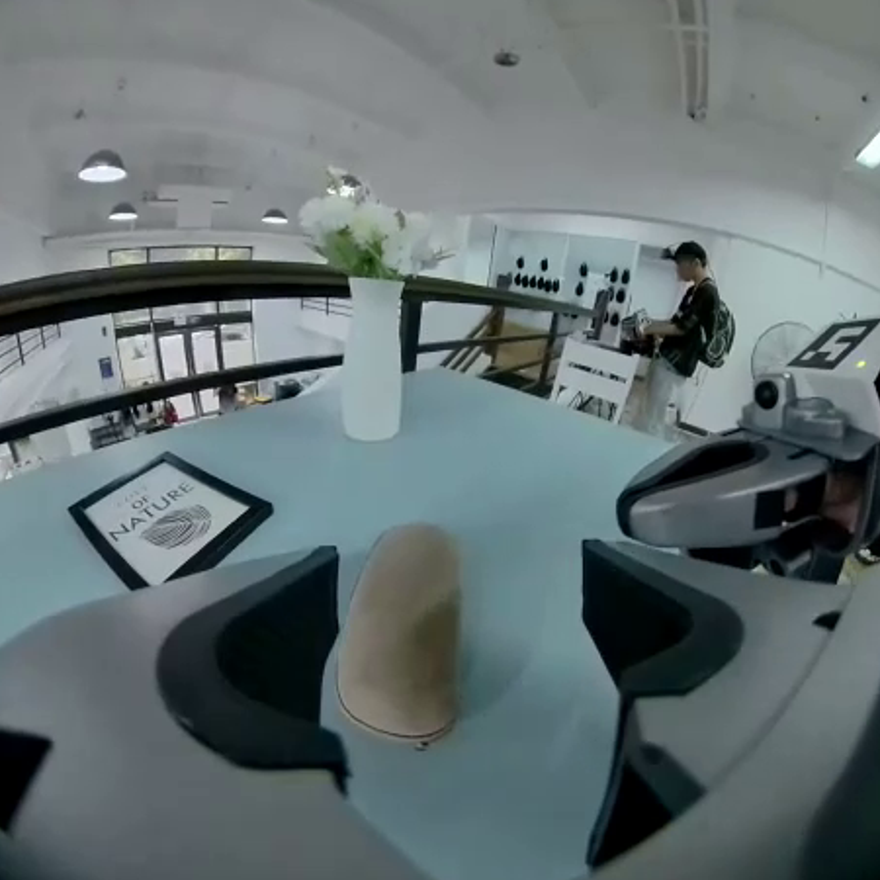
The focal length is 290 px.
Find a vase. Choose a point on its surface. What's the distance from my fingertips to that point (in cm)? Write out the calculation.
Where the fingertips would meet: at (479, 533), depth ≈ 11.0 cm
Vase: at (370, 360), depth ≈ 40.9 cm
Ahead = object depth − fingertip depth = 40.9 − 11.0 = 29.9 cm
Right of the fingertips ≈ -13.4 cm
Down from the fingertips ≈ -10.6 cm
Distance = √(ahead² + right² + down²) = √(29.9² + (-13.4)² + (-10.6)²) = 34.4 cm
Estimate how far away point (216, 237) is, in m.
4.045
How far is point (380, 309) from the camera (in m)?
0.392
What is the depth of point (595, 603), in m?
0.070
